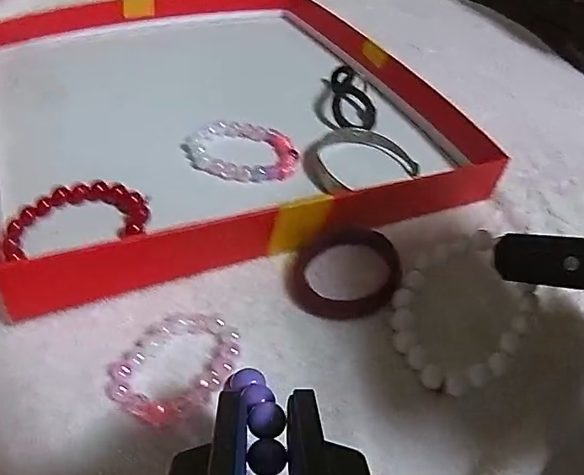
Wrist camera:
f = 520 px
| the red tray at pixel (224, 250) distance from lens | 8.2 inches |
